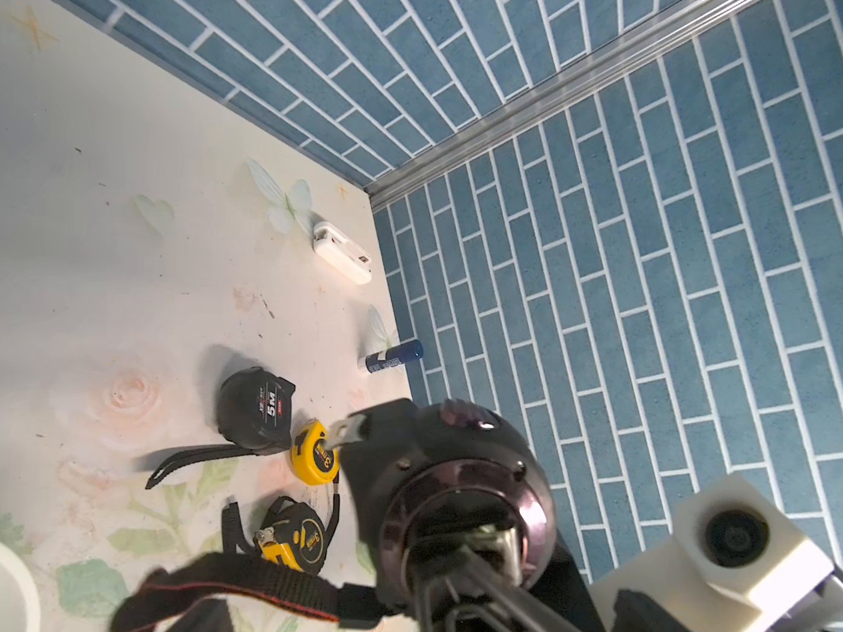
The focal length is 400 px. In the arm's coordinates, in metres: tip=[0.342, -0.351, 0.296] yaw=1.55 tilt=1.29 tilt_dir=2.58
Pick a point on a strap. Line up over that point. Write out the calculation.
Strap: pixel (195, 455)
Going straight down, the gripper lands at: (12, 606)
Error right in the image ≈ 0.102 m
Error up in the image ≈ 0.106 m
Image right, in the arm's axes = (cos(yaw), sin(yaw)) = (cos(1.55), sin(1.55)) = (0.021, 1.000)
Image up, in the arm's axes = (-sin(yaw), cos(yaw)) = (-1.000, 0.021)
Move = error right × image right + error up × image up = 0.102 × (0.021, 1.000) + 0.106 × (-1.000, 0.021) = (-0.104, 0.104) m
Target = tip + move = (0.342, -0.351) + (-0.104, 0.104) = (0.238, -0.247) m
Distance to move = √((-0.104)² + 0.104²) = 0.147 m
Already lined up (within 0.02 m)? 0.147 ≥ 0.02, so no
